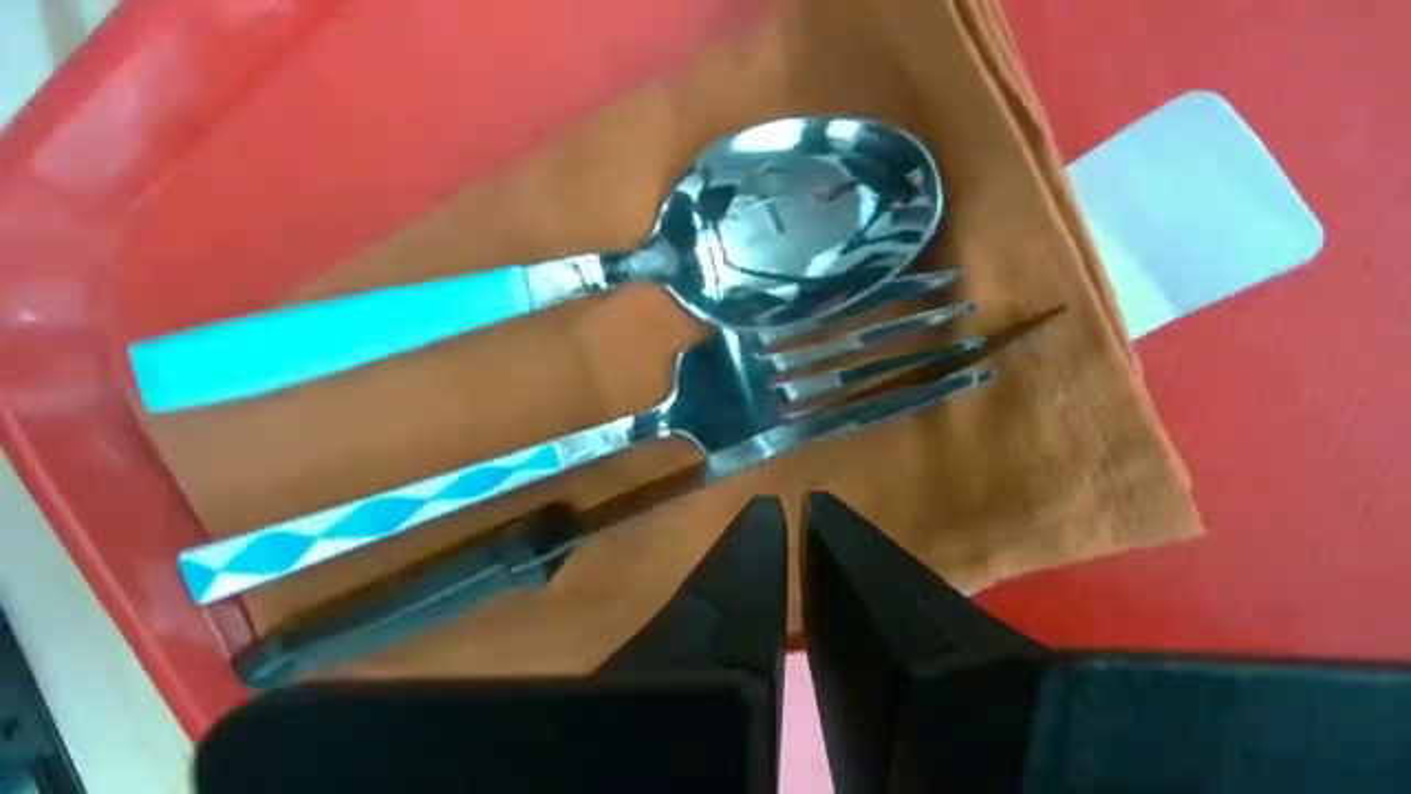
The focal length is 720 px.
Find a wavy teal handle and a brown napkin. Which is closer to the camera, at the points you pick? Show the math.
Wavy teal handle: at (256, 353), depth ≈ 17.5 cm
Brown napkin: at (1021, 481), depth ≈ 13.2 cm
Compare the depths: 13.2 < 17.5
Closer: brown napkin
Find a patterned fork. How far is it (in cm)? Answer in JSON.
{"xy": [741, 411], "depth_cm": 15.0}
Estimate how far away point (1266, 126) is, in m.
0.127
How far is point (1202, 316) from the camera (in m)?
0.135
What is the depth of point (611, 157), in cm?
15.1
